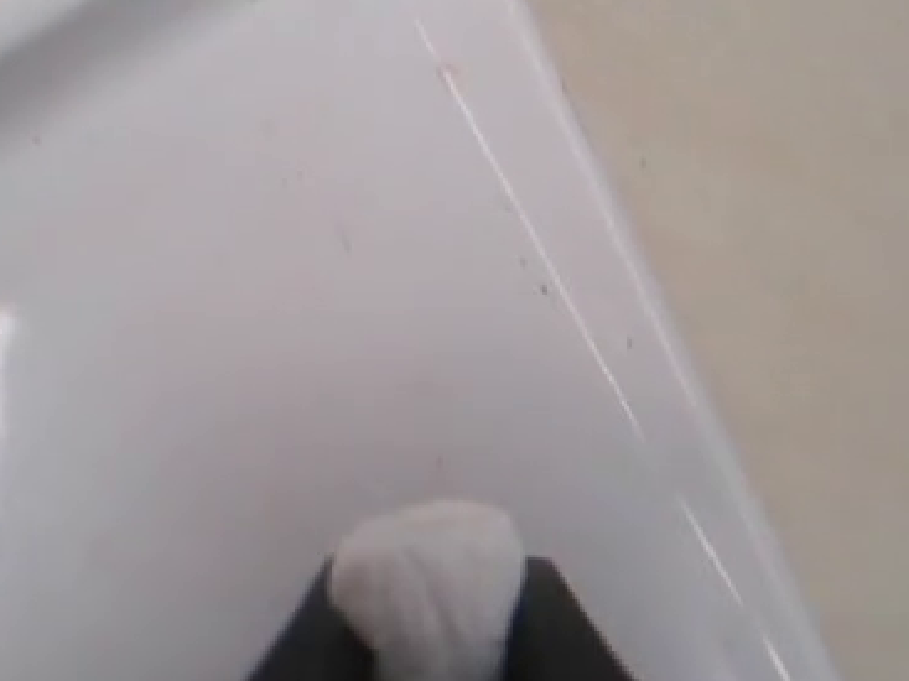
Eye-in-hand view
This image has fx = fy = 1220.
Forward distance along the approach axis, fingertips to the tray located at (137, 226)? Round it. about 7 centimetres
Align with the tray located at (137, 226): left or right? left
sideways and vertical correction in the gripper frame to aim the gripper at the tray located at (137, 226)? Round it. 4 centimetres to the left, 2 centimetres up
